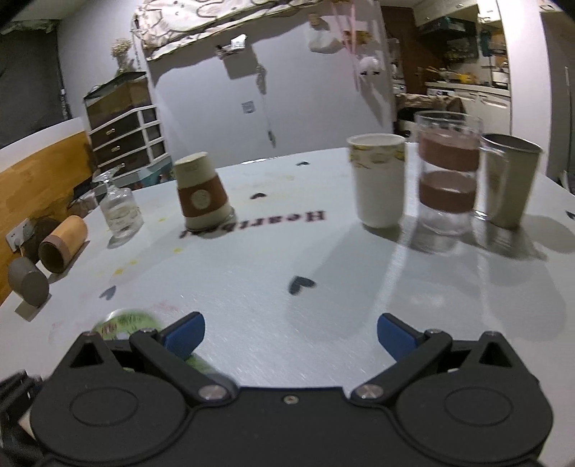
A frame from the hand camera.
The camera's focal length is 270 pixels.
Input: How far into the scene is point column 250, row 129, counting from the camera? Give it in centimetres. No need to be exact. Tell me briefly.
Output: 115 cm from the camera.
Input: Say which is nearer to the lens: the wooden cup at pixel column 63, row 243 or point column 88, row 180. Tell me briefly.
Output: The wooden cup at pixel column 63, row 243, I think.
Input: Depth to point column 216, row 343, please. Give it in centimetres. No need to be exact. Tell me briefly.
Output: Close to 20 cm.
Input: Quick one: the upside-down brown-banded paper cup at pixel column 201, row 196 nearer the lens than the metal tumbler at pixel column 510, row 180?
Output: no
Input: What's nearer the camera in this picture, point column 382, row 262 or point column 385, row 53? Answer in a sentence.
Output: Point column 382, row 262 sits closer.
